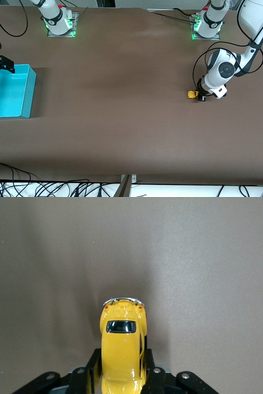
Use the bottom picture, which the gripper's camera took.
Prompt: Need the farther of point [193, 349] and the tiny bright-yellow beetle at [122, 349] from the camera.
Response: point [193, 349]

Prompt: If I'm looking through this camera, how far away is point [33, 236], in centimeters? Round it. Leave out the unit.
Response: 16

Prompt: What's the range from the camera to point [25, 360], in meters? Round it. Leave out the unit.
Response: 0.18

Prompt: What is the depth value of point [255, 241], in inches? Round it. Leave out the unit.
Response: 6

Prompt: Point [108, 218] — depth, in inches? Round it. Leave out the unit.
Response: 6

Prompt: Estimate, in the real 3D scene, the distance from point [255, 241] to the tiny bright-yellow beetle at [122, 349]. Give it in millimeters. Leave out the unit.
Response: 160

